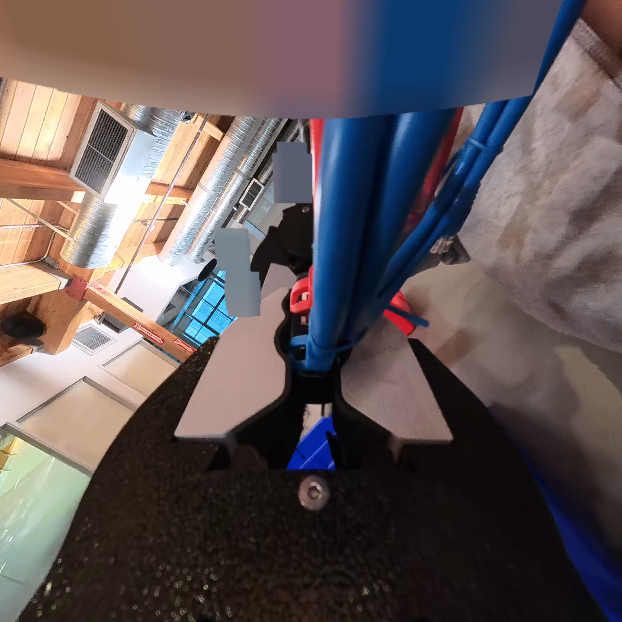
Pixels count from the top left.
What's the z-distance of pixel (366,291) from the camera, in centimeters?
6.1 centimeters
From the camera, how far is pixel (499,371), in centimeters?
28.8 centimeters
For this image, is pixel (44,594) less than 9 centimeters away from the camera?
yes
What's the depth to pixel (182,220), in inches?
183.7 inches
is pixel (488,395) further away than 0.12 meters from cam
yes
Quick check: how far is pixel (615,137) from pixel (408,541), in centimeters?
17.7 centimeters
